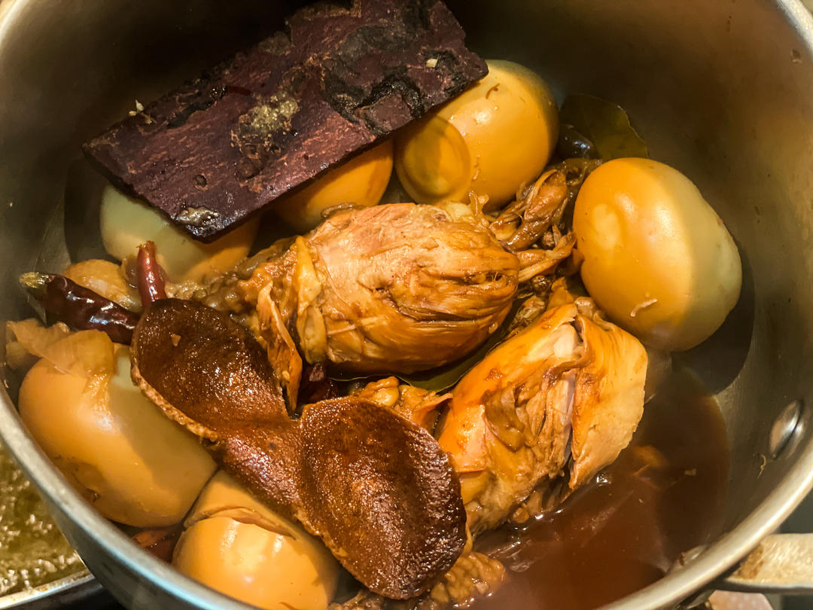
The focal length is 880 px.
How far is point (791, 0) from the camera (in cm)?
21.8
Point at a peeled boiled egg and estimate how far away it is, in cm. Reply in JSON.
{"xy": [114, 443], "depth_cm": 21.1}
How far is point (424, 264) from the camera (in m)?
0.22
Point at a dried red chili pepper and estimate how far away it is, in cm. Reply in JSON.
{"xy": [80, 306], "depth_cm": 22.9}
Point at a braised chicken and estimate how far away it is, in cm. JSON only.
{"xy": [544, 409], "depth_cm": 22.2}
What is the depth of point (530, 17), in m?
0.27
